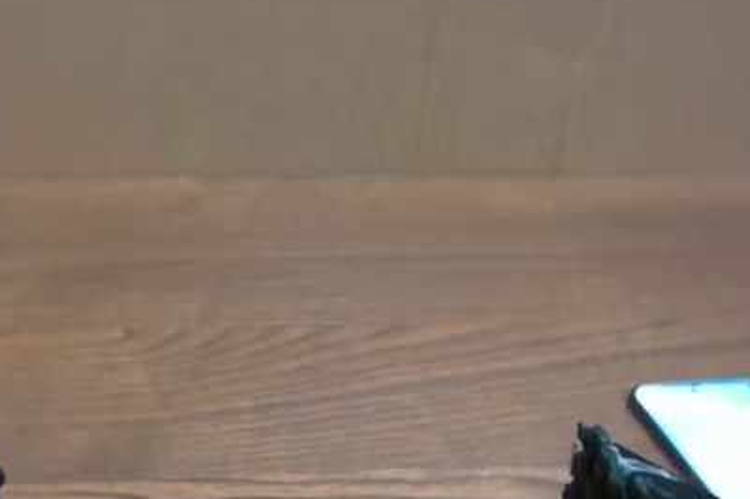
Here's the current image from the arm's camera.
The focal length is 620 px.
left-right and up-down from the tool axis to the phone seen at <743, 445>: 9.4in right; 6.2in down.
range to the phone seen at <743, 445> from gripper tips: 13.0in.
